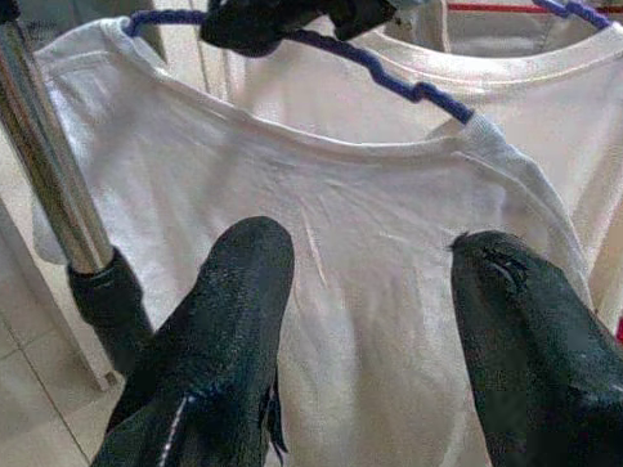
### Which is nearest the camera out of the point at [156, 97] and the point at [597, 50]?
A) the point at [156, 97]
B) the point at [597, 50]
A) the point at [156, 97]

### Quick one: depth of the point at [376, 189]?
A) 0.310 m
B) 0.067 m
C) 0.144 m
A) 0.310 m

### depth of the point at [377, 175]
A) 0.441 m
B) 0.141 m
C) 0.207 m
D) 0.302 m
D) 0.302 m

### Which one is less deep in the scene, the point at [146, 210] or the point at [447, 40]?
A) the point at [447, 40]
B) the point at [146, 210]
B) the point at [146, 210]

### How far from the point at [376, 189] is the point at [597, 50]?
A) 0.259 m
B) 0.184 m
A) 0.259 m

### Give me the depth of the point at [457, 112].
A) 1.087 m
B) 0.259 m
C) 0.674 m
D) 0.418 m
B) 0.259 m

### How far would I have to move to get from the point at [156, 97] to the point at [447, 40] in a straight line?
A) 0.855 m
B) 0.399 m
B) 0.399 m

